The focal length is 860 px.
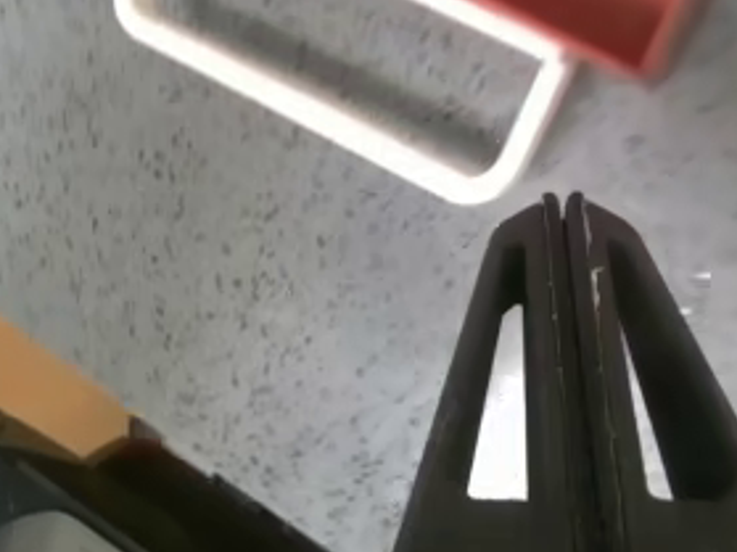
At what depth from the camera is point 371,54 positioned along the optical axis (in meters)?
0.301

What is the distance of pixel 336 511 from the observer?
32.4 centimetres

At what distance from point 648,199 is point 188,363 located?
0.599 feet

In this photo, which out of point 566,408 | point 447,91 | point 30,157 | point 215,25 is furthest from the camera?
point 30,157

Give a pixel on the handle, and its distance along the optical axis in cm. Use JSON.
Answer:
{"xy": [328, 51], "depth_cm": 30.7}

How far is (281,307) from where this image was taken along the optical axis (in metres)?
0.324

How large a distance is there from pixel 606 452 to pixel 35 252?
0.321 metres

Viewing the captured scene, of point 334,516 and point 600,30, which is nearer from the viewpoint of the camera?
point 600,30

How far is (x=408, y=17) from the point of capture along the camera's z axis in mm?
294

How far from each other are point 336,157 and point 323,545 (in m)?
0.145

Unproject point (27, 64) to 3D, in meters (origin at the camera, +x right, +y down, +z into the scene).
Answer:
(-0.130, -0.082, 0.354)

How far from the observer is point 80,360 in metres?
0.359

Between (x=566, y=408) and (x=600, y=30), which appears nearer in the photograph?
(x=566, y=408)

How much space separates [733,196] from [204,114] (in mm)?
190

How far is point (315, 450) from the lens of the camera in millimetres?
324

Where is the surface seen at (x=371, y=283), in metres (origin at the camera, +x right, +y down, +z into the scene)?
(0.002, 0.003, 0.310)

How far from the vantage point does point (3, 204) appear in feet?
1.196

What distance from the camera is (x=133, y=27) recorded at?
11.48 inches
